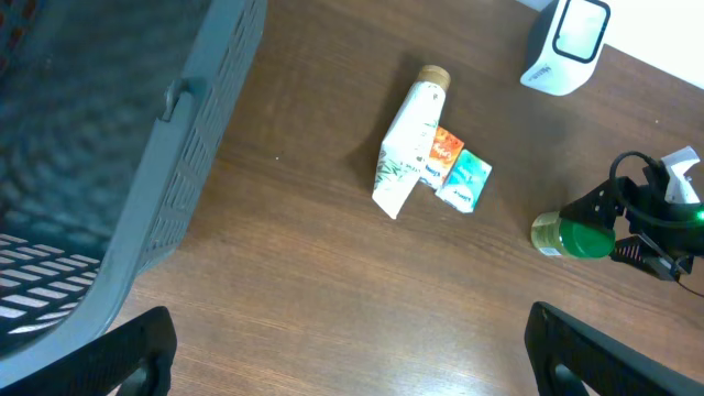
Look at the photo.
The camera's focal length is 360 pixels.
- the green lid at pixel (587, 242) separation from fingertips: 44.7cm.
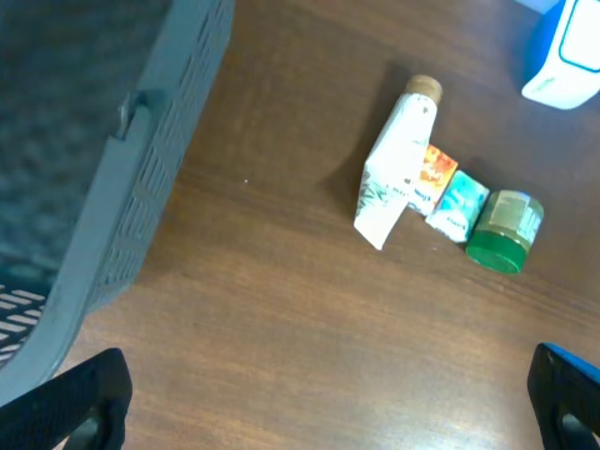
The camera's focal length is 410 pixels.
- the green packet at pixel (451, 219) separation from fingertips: 42.0cm.
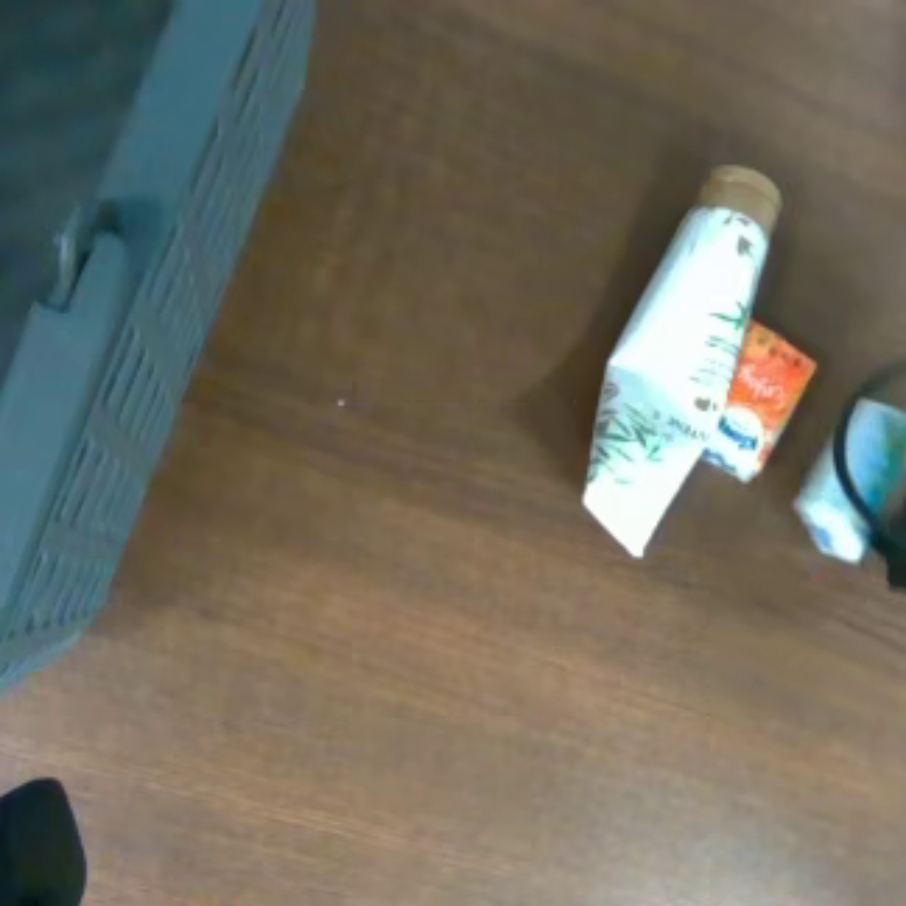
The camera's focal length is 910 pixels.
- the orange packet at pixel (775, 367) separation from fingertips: 43.7cm.
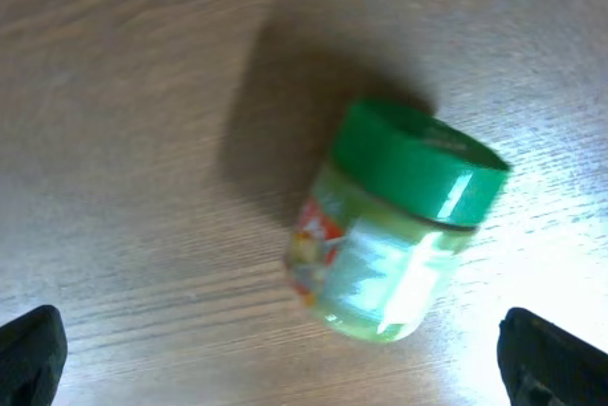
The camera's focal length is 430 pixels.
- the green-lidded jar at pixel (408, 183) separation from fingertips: 7.3cm.
